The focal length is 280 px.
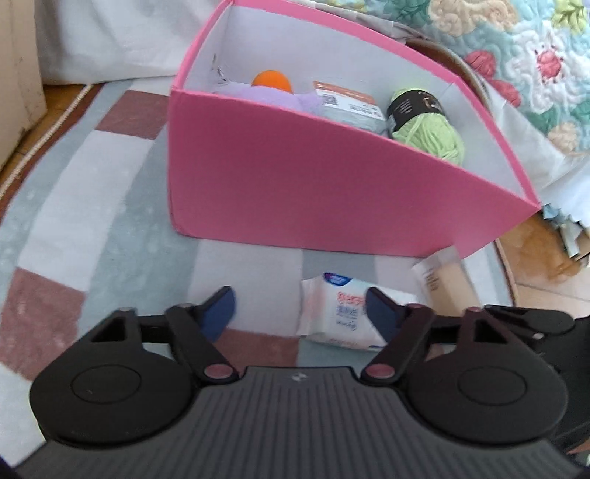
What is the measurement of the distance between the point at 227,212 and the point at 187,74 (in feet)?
0.250

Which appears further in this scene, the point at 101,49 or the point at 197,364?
the point at 101,49

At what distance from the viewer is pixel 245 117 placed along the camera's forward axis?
0.096m

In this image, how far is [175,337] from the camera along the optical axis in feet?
0.241

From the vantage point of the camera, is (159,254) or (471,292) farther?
(471,292)

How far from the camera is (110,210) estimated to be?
0.157 metres

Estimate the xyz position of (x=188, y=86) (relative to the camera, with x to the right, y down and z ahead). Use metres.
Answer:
(-0.050, -0.066, 0.108)

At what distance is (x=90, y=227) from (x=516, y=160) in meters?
0.361

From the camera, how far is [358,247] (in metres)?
0.203

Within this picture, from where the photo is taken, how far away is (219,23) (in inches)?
6.49

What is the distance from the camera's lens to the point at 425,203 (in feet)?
0.504

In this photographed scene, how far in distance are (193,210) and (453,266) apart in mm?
202

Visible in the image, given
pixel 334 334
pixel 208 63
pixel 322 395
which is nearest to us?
pixel 322 395

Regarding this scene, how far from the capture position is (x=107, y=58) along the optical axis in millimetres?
191

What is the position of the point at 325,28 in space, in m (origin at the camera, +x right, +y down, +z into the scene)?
(0.027, -0.200, 0.223)

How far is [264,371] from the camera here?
6.0 centimetres

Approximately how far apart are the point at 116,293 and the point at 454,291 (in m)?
0.241

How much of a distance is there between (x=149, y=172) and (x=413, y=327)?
7.72 inches

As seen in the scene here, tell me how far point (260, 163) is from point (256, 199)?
27 mm

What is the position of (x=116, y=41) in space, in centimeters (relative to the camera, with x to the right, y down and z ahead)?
(-18.4, -18.9, 18.4)

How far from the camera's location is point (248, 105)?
3.59 inches

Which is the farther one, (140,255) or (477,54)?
(477,54)

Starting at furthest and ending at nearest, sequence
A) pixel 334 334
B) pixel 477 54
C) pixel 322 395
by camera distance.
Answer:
pixel 477 54 > pixel 334 334 > pixel 322 395
